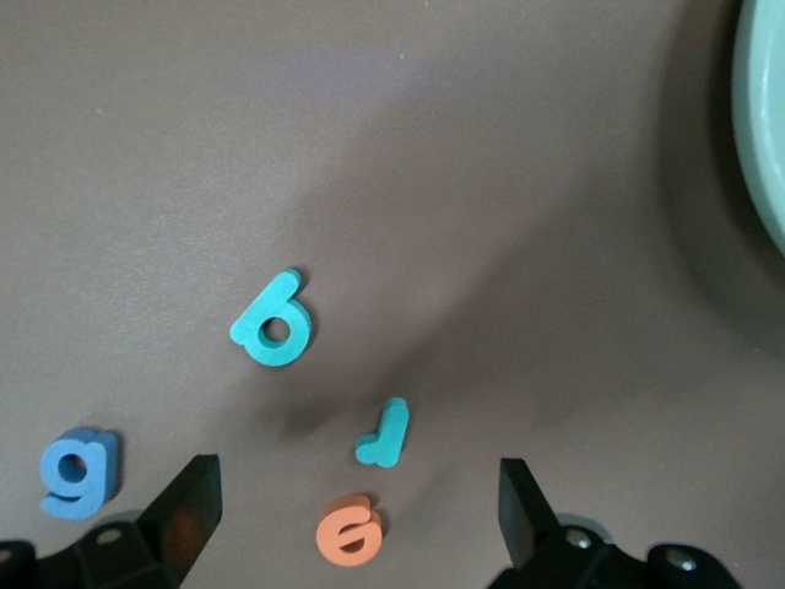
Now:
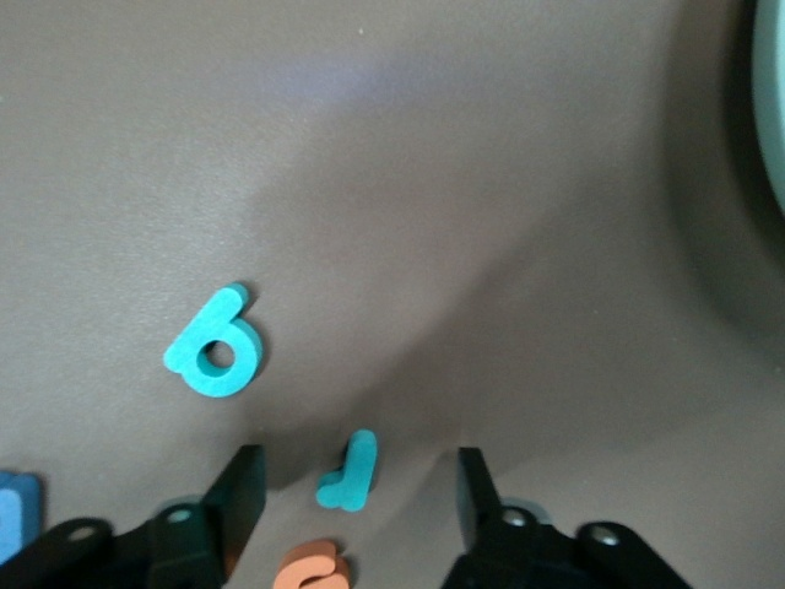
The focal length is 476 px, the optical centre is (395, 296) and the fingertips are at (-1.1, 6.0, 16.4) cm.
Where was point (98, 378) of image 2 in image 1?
[171, 349]
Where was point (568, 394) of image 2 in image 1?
[573, 369]
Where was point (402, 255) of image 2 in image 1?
[433, 246]
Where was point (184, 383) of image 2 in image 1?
[246, 354]
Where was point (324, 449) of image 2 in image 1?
[362, 414]
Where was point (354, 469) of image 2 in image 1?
[388, 431]
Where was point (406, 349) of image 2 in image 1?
[434, 327]
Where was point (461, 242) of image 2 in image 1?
[483, 235]
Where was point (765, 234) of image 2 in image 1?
[746, 231]
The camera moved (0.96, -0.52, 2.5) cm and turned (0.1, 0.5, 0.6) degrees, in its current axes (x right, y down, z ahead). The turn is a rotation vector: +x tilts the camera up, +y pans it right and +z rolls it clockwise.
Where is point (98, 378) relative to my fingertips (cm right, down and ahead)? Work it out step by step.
Same point in image 1: (171, 349)
Lens distortion: small
Corrected for the turn = (171, 349) rotated by (-0.1, -0.5, -0.6) degrees = (166, 352)
Disparity in x = 166 - 98 = 68 px
Pixels from centre = 166 - 395 = -229 px
Depth = (focal length * move right - pixels from centre * move ahead) / disparity = (476 * 0.96 - (-229) * 2.5) / 68 = (456.96 - (-572.5)) / 68 = 1029.46 / 68 = 15.1 cm
Right of the camera = (x - centre x) * depth / focal length = (98 - 395) * 15.1 / 476 = -9.4 cm
Down from the camera = (y - centre y) * depth / focal length = (378 - 296) * 15.1 / 476 = 2.6 cm
Offset = (right, down, depth) - fingertips = (-9.4, 2.6, 15.1) - (-1.1, 6.0, 16.4) = (-8.3, -3.4, -1.3) cm
Between the fingers? no
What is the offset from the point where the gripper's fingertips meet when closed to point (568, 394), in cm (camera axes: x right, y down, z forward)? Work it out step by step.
Same point in image 1: (573, 369)
Lens distortion: small
Corrected for the turn = (573, 369) rotated by (-0.1, -0.5, -0.6) degrees = (569, 368)
Disparity in y = 368 - 394 = -26 px
Pixels from centre = 368 - 296 = 72 px
Depth = (focal length * move down - pixels from centre * move ahead) / disparity = (476 * (-0.52) - 72 * 2.5) / (-26) = (-247.52 - 180) / (-26) = -427.52 / (-26) = 16.4 cm
Right of the camera = (x - centre x) * depth / focal length = (568 - 395) * 16.4 / 476 = 6.0 cm
Down from the camera = (y - centre y) * depth / focal length = (394 - 296) * 16.4 / 476 = 3.4 cm
Offset = (right, down, depth) - fingertips = (6.0, 3.4, 16.4) - (-1.1, 6.0, 16.4) = (7.1, -2.6, 0.0) cm
Between the fingers? no
